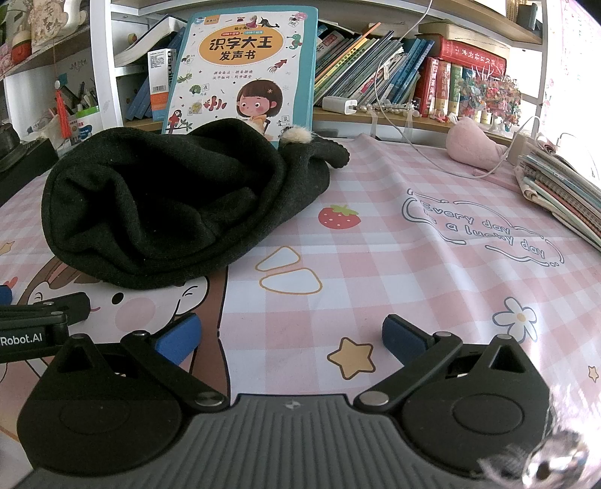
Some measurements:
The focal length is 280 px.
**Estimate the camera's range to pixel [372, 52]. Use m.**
It's roughly 0.426 m from the lens.

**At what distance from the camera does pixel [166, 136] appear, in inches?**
I'd say 6.2 in.

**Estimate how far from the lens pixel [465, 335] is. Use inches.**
Close to 5.4 in.

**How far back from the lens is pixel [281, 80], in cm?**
36.8 cm.

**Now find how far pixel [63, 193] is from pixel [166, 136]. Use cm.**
Close to 7.9 cm.

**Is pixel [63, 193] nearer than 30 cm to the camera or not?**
yep

